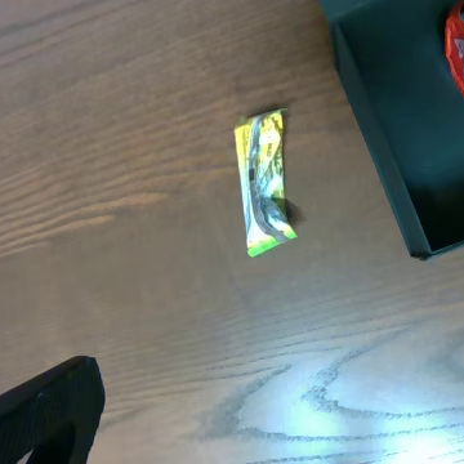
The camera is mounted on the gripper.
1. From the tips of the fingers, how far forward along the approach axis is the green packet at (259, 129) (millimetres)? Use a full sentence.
For the fingertips to be even with the green packet at (259, 129), the arm must advance 281 mm.
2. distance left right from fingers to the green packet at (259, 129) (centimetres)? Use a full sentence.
The arm's lateral step to align the jaws with the green packet at (259, 129) is 2.6 cm left.
